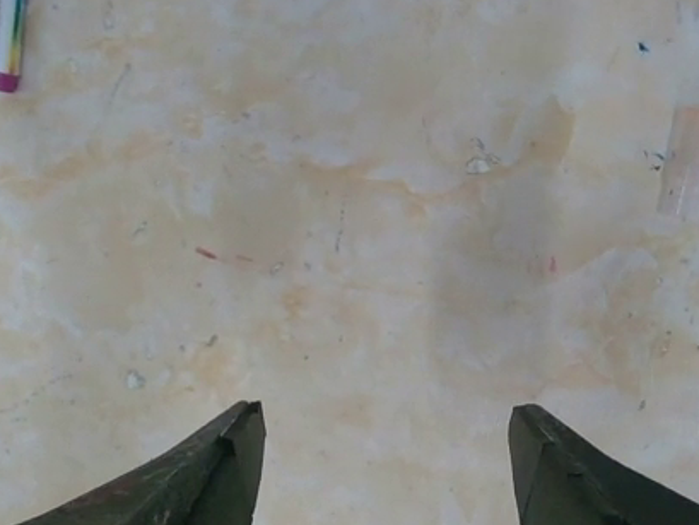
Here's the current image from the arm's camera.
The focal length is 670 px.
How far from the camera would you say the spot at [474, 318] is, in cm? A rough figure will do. About 24 cm.
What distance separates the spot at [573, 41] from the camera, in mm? About 218 mm.
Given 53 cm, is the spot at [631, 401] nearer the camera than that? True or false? True.
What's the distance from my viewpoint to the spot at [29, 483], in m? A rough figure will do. About 0.32 m.
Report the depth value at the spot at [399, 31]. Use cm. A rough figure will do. About 24 cm.
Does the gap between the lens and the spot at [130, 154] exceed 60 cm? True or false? False.
